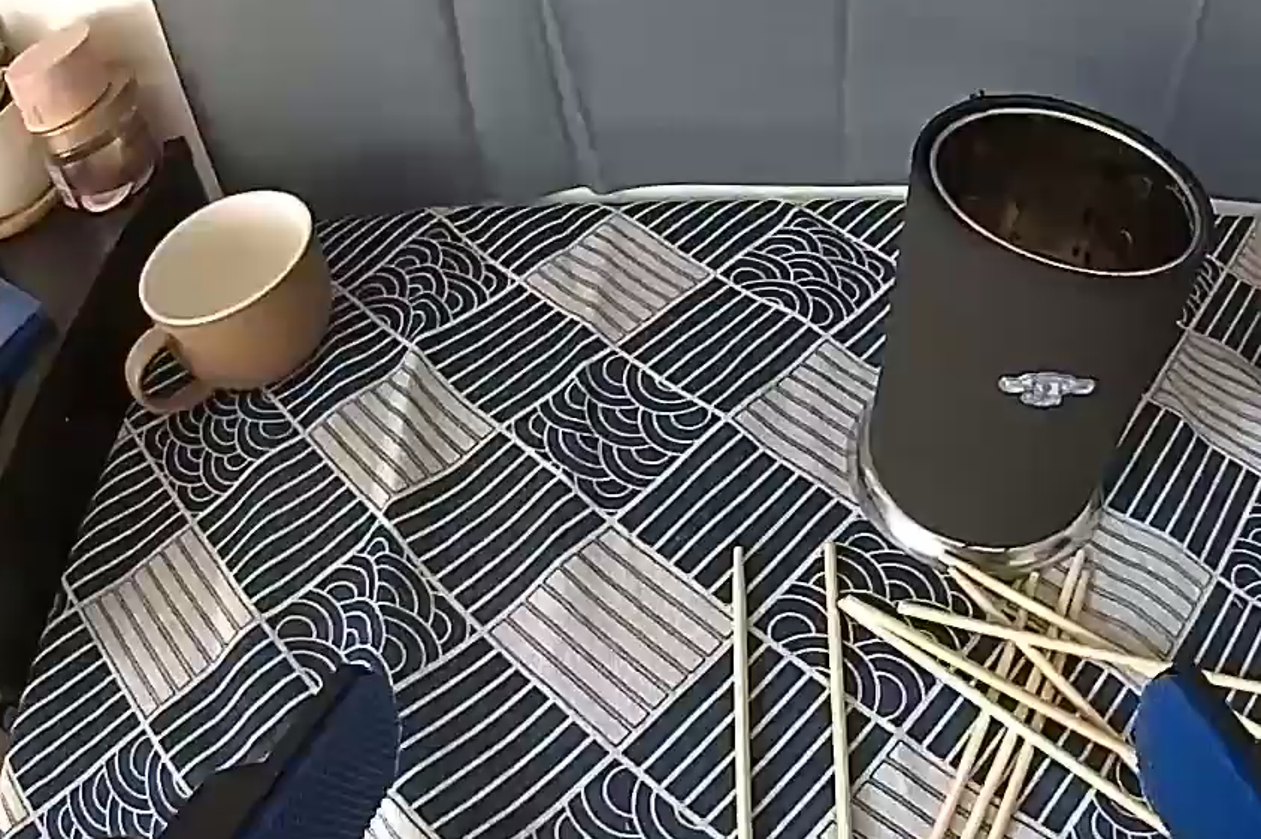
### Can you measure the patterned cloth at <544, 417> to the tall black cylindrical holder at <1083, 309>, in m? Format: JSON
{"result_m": 0.252}

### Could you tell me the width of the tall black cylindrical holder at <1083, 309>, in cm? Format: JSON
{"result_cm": 9.9}

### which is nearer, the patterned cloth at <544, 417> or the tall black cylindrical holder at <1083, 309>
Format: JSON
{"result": "tall black cylindrical holder"}

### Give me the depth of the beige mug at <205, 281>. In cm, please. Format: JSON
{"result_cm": 40.6}

